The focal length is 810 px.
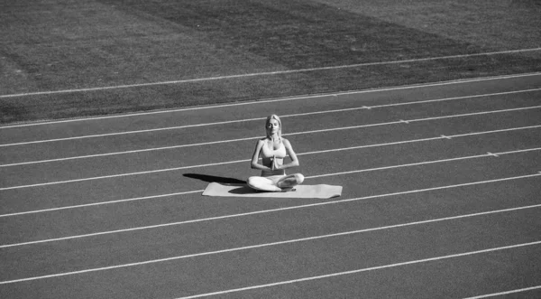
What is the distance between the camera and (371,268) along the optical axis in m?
9.65

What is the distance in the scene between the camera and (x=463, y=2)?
91.8ft

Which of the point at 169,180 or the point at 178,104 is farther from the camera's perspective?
the point at 178,104

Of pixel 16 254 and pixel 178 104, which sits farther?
pixel 178 104

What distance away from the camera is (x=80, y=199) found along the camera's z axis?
12016mm

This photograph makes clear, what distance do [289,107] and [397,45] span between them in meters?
6.41

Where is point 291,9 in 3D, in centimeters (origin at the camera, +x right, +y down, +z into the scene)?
(70, -463, 2684)

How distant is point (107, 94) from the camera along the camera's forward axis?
17797 millimetres

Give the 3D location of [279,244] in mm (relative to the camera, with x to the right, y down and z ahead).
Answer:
(121, 1210, 10359)

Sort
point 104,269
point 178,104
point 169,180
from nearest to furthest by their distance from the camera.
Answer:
1. point 104,269
2. point 169,180
3. point 178,104

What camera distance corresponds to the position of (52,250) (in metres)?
10.3

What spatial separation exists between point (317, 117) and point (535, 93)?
505cm

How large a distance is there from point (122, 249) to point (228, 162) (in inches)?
141

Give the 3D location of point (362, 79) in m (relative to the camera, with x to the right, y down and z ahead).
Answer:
(2.11, -1.60, 18.67)

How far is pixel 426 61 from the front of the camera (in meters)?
20.3

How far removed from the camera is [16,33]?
77.3 ft

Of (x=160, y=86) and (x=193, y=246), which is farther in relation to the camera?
(x=160, y=86)

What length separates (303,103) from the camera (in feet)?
55.7

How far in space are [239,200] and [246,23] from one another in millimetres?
13736

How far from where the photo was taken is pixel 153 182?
12.6 m

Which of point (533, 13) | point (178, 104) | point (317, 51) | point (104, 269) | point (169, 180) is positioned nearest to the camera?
point (104, 269)

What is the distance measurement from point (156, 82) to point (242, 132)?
436 cm

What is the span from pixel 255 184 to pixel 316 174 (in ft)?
4.78
